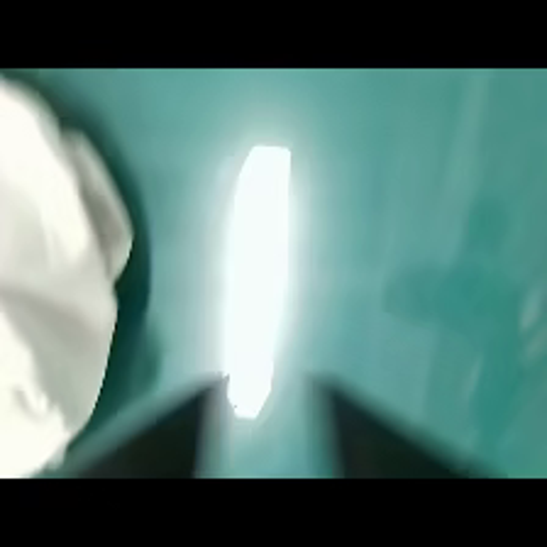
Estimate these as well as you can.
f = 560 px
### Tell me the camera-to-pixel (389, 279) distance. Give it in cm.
30.0

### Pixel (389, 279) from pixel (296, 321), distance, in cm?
5.8

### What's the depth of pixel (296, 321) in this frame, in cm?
32.5

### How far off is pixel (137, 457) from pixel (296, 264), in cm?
22.1

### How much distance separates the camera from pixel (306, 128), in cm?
30.6

